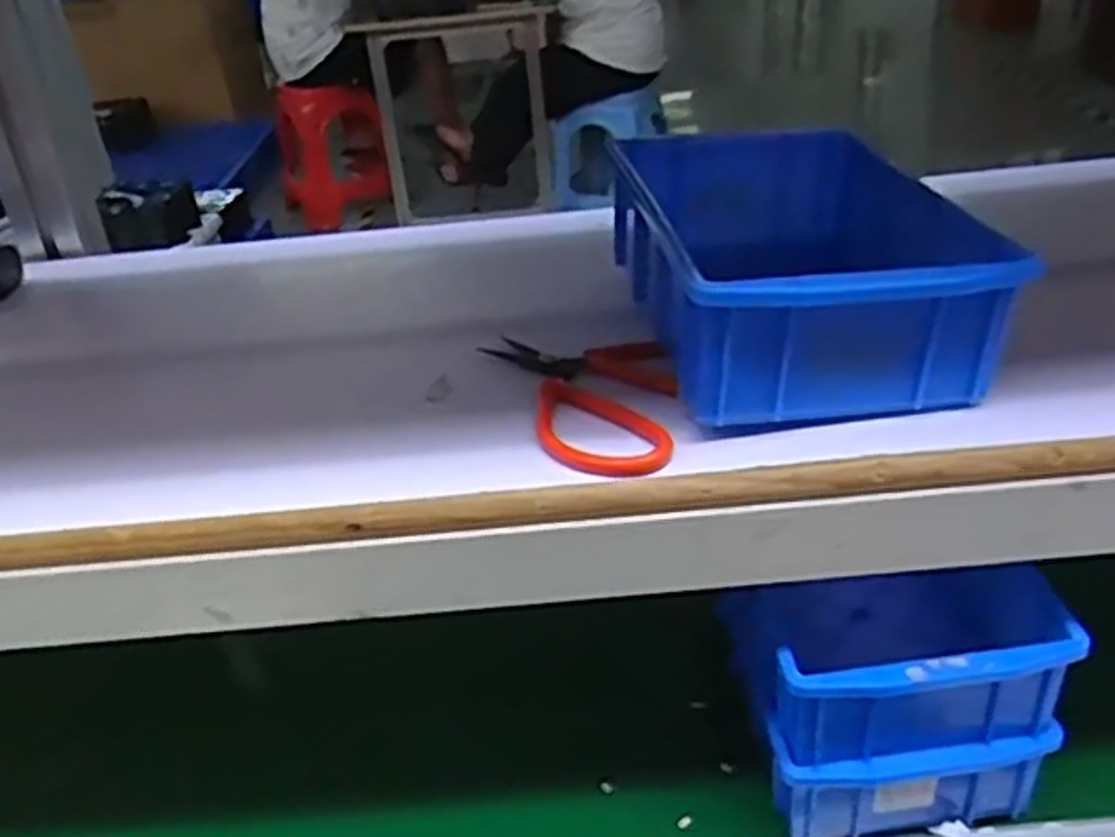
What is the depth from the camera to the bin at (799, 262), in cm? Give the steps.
Opposite edges: (615, 262), (1043, 264)
Actual span parallel to the image plane ≈ 20.0 cm
Span in pixels = √((1043 − 615)² + (264 − 262)²) = 428 px
Focal length ≈ 990 px
Depth = focal length × actual span ÷ span in pixels = 990 × 20.0 ÷ 428 = 46.3 cm
